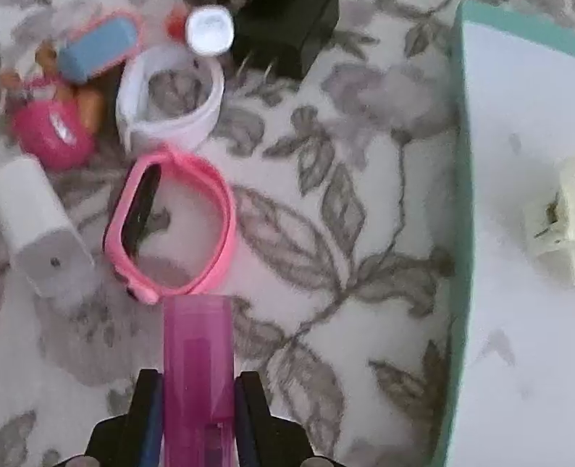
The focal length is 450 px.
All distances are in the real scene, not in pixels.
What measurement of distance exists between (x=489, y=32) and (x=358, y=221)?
0.437 ft

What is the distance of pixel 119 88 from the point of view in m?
0.182

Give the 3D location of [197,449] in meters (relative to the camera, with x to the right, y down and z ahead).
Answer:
(-0.021, 0.054, 0.100)

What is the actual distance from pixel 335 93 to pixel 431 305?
108 mm

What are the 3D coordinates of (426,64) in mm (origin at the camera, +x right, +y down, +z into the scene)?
(76, -88, 216)

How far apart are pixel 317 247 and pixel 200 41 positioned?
0.320ft

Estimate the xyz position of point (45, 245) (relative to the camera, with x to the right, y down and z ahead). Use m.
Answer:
(-0.085, 0.003, 0.142)

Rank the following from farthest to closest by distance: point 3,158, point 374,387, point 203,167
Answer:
point 3,158 → point 203,167 → point 374,387

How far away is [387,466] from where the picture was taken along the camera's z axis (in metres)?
0.145

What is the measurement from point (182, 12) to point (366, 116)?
99mm

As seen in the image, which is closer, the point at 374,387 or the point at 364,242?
the point at 374,387

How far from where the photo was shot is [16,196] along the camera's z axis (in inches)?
5.61

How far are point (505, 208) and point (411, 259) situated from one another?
5.2 cm

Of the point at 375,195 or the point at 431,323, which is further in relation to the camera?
the point at 375,195

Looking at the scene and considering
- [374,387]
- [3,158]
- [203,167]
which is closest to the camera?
[374,387]

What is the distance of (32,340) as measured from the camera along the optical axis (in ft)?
0.530

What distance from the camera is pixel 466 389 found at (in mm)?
153

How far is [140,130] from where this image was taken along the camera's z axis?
0.172 m

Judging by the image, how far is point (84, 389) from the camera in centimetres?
15.5

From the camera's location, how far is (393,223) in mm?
182

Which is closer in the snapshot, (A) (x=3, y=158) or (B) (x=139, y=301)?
(B) (x=139, y=301)

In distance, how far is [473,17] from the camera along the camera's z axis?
0.653 ft

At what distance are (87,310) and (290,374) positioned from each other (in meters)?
0.086
